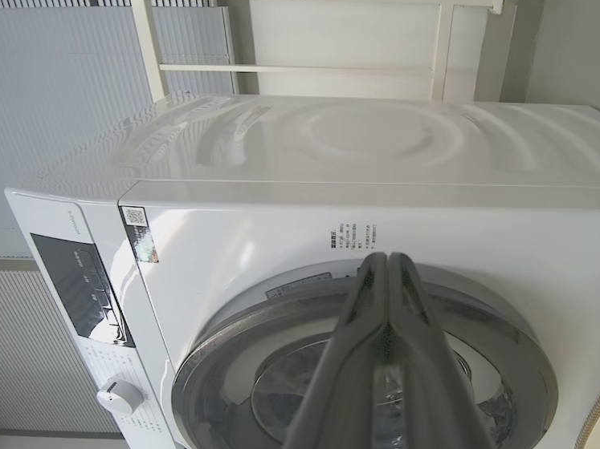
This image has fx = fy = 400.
### Tell me the distance from the camera to the spot at pixel (210, 292).
approx. 399 mm

### need distance the spot at pixel (154, 366) to the spot at pixel (362, 63)
approx. 894 mm

### Is the spot at pixel (297, 54) set back farther from the camera than the spot at pixel (597, 24)? Answer yes or no.
yes

